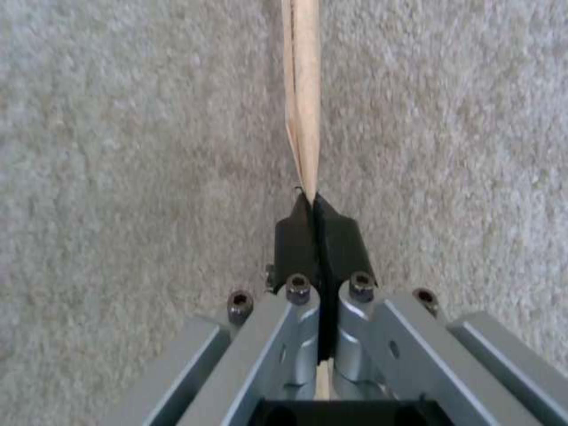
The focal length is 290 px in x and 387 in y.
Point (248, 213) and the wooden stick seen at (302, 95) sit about forty-nine millimetres from each other.
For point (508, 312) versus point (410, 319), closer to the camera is point (410, 319).
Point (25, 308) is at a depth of one hundred thirty-one millimetres.
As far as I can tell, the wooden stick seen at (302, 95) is one hundred thirty millimetres from the camera.
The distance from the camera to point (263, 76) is one hundred forty-five millimetres.
